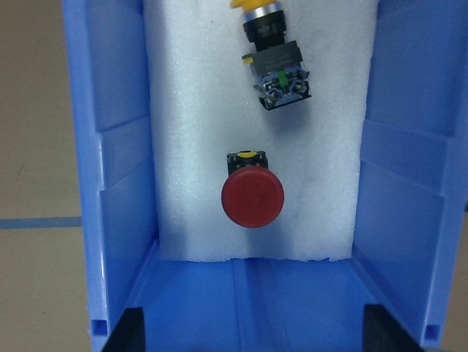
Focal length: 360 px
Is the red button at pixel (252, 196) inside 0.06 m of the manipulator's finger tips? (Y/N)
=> N
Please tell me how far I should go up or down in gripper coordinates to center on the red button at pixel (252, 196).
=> 0.045 m up
